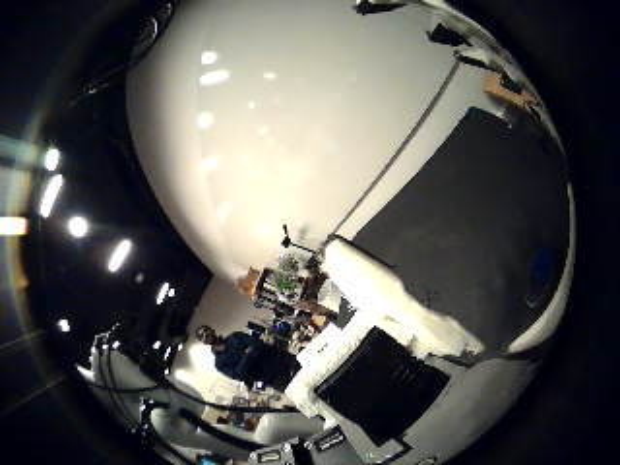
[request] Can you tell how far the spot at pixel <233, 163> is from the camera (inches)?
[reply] 41.5 in
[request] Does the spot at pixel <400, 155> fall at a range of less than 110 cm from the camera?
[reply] yes
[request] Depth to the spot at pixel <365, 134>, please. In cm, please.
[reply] 65.3 cm
